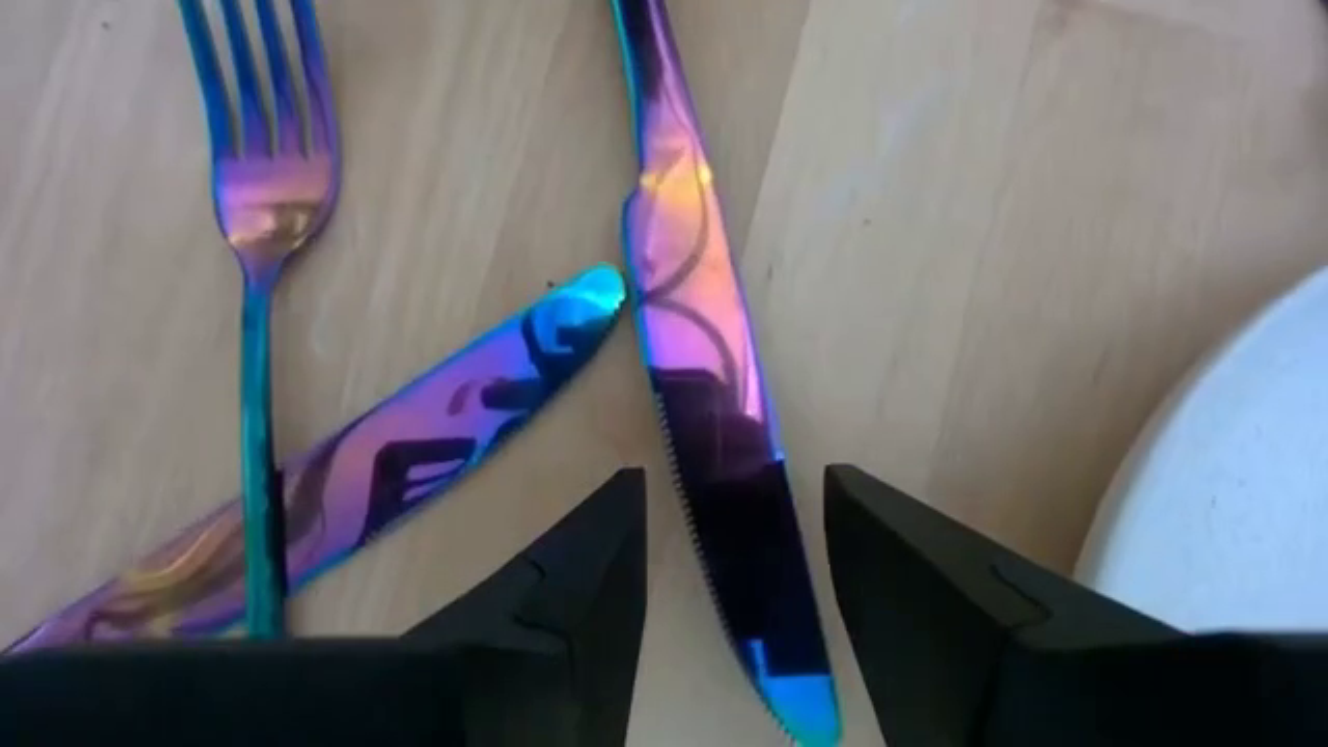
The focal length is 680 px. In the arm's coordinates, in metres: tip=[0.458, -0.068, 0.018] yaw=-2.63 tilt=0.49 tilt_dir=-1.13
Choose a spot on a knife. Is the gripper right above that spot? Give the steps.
Knife: pixel (706, 416)
Spot straight below the gripper: (725, 489)
Error right in the image ≈ -0.004 m
Error up in the image ≈ 0.014 m
Image right, in the arm's axes = (cos(yaw), sin(yaw)) = (cos(-2.63), sin(-2.63)) = (-0.872, -0.490)
Image up, in the arm's axes = (-sin(yaw), cos(yaw)) = (0.490, -0.872)
Move = error right * image right + error up * image up = -0.004 * (-0.872, -0.490) + 0.014 * (0.490, -0.872) = (0.010, -0.010) m
Target = tip + move = (0.458, -0.068) + (0.010, -0.010) = (0.468, -0.078) m
Distance to move = sqrt(0.010^2 + (-0.010)^2) = 0.014 m
Lined up (within 0.02 m)? 0.014 < 0.02, so yes
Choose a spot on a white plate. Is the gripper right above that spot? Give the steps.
White plate: pixel (1225, 478)
Spot straight below the gripper: (725, 489)
Error right in the image ≈ 0.095 m
Error up in the image ≈ 0.003 m
Image right, in the arm's axes = (cos(yaw), sin(yaw)) = (cos(-2.63), sin(-2.63)) = (-0.872, -0.490)
Image up, in the arm's axes = (-sin(yaw), cos(yaw)) = (0.490, -0.872)
Move = error right * image right + error up * image up = 0.095 * (-0.872, -0.490) + 0.003 * (0.490, -0.872) = (-0.081, -0.049) m
Target = tip + move = (0.458, -0.068) + (-0.081, -0.049) = (0.377, -0.117) m
Distance to move = sqrt((-0.081)^2 + (-0.049)^2) = 0.095 m
Lined up (within 0.02 m)? 0.095 >= 0.02, so no
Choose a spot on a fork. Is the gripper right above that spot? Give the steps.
Fork: pixel (262, 229)
Spot straight below the gripper: (725, 489)
Error right in the image ≈ -0.089 m
Error up in the image ≈ 0.049 m
Image right, in the arm's axes = (cos(yaw), sin(yaw)) = (cos(-2.63), sin(-2.63)) = (-0.872, -0.490)
Image up, in the arm's axes = (-sin(yaw), cos(yaw)) = (0.490, -0.872)
Move = error right * image right + error up * image up = -0.089 * (-0.872, -0.490) + 0.049 * (0.490, -0.872) = (0.102, 0.001) m
Target = tip + move = (0.458, -0.068) + (0.102, 0.001) = (0.560, -0.067) m
Distance to move = sqrt(0.102^2 + 0.001^2) = 0.102 m
Lined up (within 0.02 m)? 0.102 >= 0.02, so no
